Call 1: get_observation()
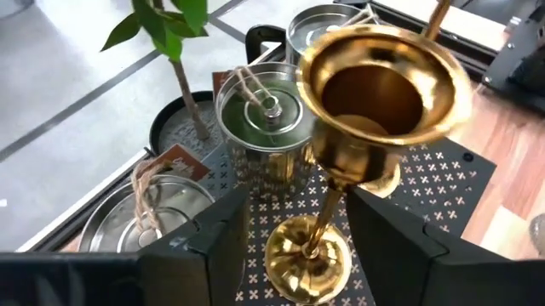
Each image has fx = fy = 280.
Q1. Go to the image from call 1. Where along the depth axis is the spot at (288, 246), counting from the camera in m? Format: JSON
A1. {"estimate_m": 0.22}

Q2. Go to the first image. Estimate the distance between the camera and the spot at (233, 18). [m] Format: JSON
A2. {"estimate_m": 2.09}

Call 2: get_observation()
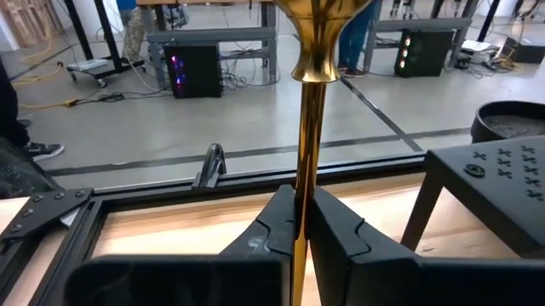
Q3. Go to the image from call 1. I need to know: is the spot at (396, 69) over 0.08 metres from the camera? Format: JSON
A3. {"estimate": false}

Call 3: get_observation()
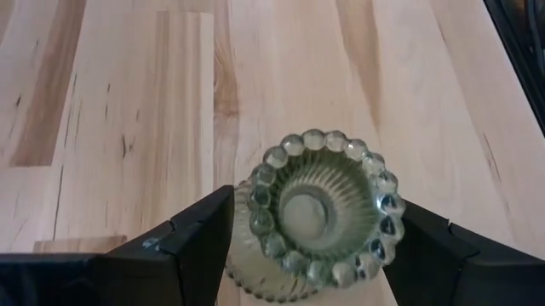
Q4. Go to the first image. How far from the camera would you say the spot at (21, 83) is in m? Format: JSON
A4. {"estimate_m": 1.78}

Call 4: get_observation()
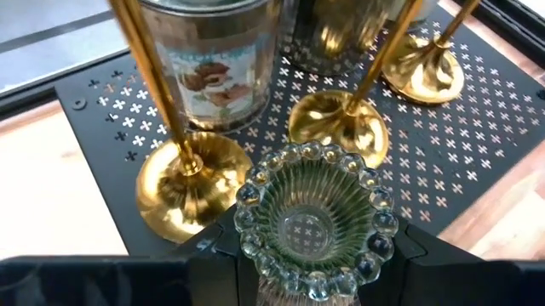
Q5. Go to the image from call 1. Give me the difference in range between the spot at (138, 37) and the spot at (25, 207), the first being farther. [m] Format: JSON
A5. {"estimate_m": 0.67}

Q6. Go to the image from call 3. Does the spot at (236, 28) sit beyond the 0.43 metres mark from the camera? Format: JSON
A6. {"estimate": false}

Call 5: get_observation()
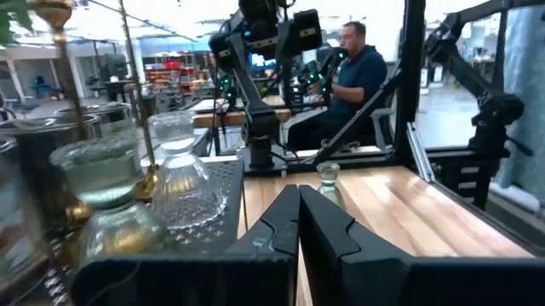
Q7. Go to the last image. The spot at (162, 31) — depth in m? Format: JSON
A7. {"estimate_m": 3.18}

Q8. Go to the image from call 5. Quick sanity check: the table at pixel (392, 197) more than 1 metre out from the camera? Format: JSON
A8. {"estimate": false}

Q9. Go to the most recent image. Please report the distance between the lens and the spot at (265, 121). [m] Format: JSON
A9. {"estimate_m": 0.66}

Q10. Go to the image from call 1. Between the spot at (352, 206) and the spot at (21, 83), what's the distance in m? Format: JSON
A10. {"estimate_m": 2.42}

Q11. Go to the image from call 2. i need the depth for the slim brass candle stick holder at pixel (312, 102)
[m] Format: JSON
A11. {"estimate_m": 0.08}

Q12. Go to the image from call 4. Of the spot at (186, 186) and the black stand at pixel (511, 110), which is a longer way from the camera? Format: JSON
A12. {"estimate": "black stand at pixel (511, 110)"}

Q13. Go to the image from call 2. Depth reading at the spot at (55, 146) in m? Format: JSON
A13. {"estimate_m": 1.99}

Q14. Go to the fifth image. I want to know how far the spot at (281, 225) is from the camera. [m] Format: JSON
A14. {"estimate_m": 0.07}

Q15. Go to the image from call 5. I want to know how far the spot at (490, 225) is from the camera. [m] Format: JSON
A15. {"estimate_m": 0.46}

